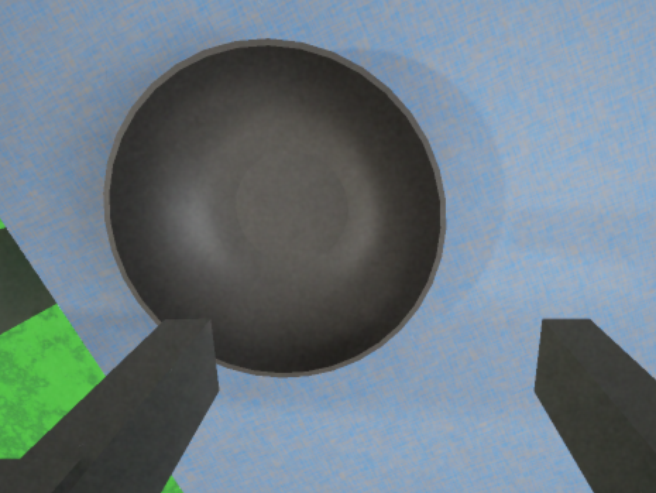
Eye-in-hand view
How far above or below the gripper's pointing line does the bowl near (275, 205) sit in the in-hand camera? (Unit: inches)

0.4 inches up.

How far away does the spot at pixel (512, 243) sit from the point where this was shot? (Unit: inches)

~11.3 inches.

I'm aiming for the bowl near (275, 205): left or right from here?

Left.

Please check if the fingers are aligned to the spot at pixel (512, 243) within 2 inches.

No.

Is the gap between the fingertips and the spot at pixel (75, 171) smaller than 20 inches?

Yes.

